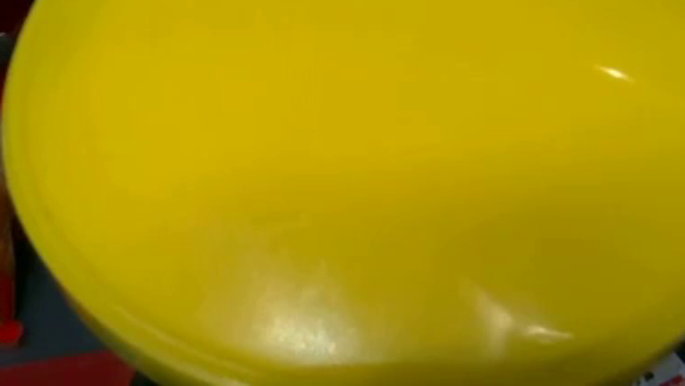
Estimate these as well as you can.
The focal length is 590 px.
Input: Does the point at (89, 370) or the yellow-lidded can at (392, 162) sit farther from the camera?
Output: The point at (89, 370)
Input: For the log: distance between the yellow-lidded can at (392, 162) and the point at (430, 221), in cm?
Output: 0.8 cm
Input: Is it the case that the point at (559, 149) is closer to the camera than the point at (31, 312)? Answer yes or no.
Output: Yes
